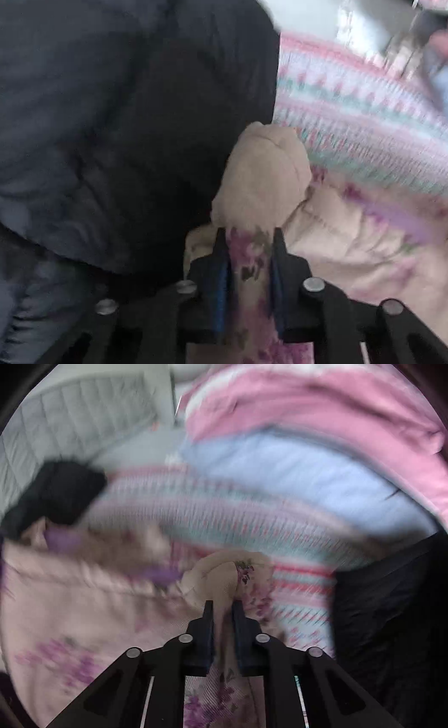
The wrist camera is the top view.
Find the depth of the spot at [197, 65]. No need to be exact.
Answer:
19 cm.
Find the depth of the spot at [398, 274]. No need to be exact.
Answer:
18 cm.
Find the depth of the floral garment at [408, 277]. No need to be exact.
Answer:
18 cm.
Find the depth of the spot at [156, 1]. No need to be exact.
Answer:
18 cm.
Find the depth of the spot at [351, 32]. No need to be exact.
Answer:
43 cm.
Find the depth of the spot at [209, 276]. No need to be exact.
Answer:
9 cm.
